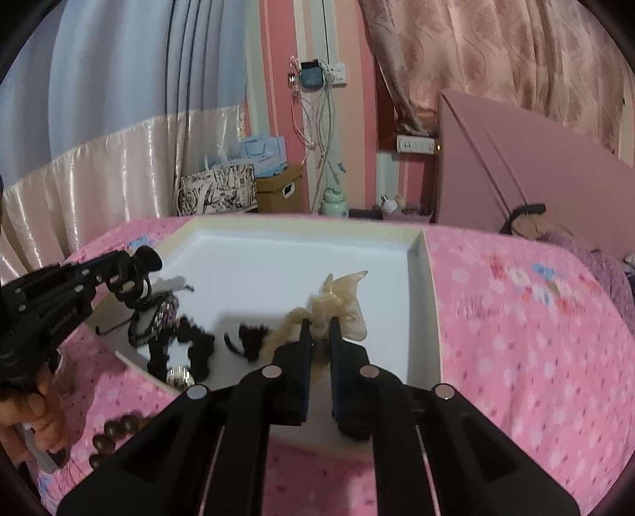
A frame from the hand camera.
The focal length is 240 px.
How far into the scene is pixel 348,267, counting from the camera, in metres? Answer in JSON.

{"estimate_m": 0.271}

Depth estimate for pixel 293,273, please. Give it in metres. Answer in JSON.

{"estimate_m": 0.271}

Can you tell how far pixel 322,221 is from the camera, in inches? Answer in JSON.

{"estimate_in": 11.9}

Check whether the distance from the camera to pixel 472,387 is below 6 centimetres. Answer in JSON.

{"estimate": false}

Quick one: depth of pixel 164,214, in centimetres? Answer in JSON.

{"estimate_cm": 55.7}

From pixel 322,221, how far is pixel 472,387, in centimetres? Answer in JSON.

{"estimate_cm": 24.5}

